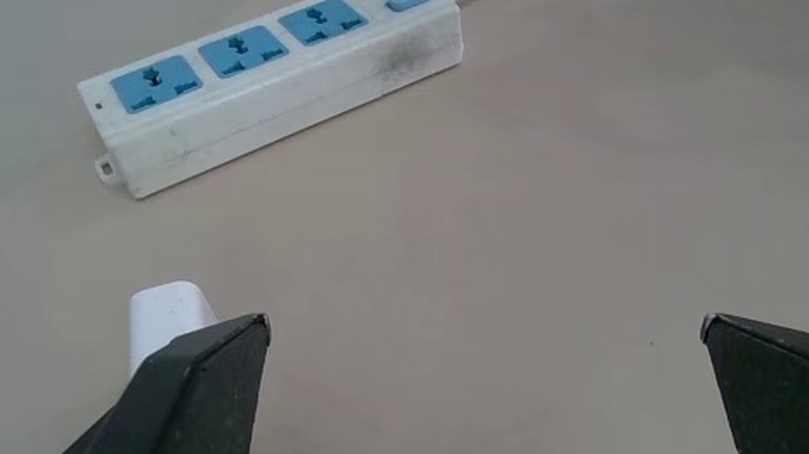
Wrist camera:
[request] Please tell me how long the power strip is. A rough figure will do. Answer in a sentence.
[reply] The physical length of the power strip comes to roughly 6 inches.
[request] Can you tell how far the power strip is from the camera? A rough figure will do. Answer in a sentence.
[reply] The photo places the power strip at a depth of 11 inches.
